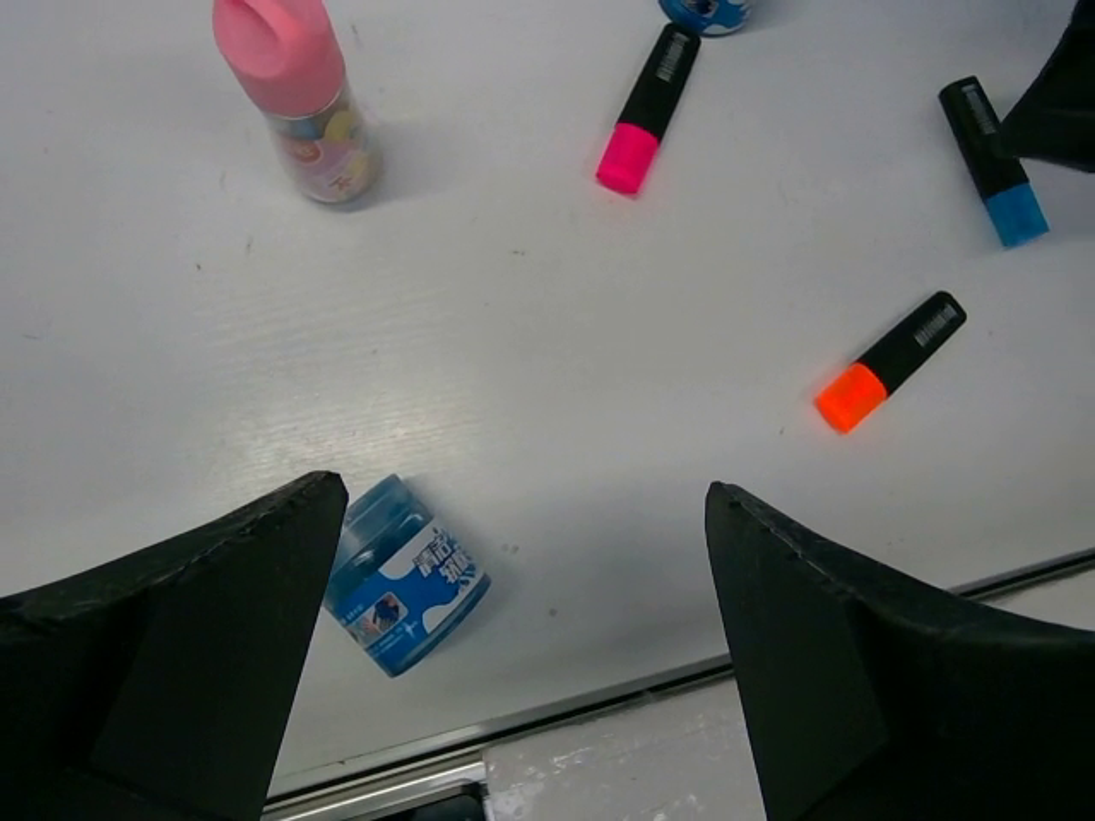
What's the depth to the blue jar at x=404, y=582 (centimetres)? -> 28.6cm
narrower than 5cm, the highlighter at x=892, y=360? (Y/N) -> Y
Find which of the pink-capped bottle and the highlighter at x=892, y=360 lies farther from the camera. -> the highlighter
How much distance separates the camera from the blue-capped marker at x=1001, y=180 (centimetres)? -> 39.0cm
